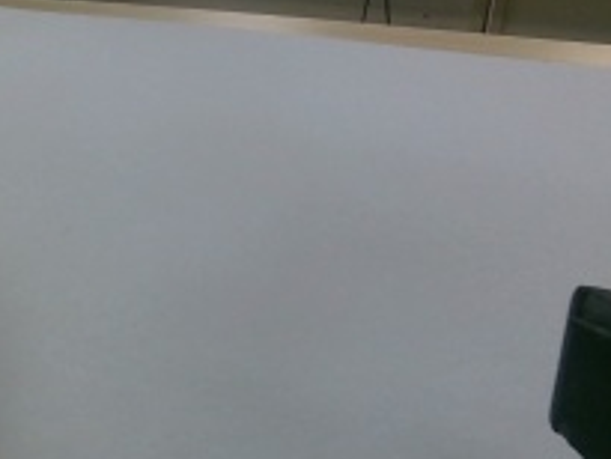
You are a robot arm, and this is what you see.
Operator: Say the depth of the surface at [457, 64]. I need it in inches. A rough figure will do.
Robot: 16 inches.
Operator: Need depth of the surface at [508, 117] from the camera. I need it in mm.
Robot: 346 millimeters.
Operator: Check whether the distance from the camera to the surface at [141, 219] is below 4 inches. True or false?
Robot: False.
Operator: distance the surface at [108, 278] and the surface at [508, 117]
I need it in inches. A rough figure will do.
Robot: 9 inches.
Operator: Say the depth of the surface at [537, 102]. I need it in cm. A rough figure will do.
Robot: 36 centimeters.
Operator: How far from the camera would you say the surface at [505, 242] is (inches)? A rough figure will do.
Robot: 10 inches.
